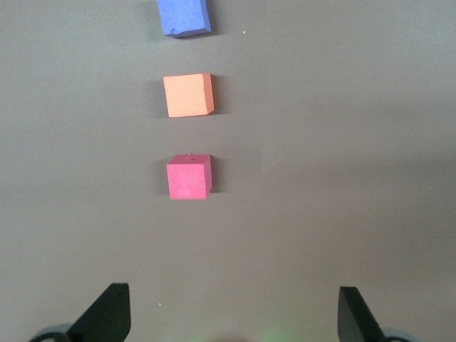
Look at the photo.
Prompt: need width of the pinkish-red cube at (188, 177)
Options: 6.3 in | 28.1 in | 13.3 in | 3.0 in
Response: 3.0 in

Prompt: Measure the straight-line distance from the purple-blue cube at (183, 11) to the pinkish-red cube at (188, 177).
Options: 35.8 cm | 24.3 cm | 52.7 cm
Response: 24.3 cm

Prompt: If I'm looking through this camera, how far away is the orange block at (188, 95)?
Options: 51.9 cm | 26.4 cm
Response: 51.9 cm

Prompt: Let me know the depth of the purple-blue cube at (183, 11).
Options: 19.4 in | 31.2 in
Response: 19.4 in

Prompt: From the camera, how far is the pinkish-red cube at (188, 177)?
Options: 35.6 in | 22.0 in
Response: 22.0 in

